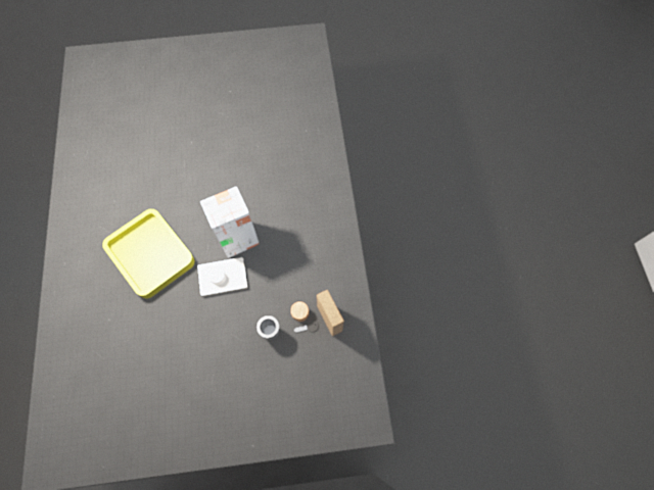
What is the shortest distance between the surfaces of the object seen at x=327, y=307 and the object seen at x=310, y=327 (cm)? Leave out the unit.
1.7
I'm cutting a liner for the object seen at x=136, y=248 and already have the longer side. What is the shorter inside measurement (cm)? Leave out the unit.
12.9
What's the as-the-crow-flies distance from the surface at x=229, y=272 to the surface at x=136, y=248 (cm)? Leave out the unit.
23.5
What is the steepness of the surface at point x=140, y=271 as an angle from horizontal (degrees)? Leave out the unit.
0
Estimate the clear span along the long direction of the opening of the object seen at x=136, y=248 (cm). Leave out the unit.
16.0
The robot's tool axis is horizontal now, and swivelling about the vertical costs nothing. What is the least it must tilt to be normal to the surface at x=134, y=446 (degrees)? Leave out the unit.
90
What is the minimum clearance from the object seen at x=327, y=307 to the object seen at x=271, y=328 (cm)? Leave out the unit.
9.7
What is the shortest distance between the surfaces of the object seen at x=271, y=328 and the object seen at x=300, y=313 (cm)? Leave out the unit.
3.8
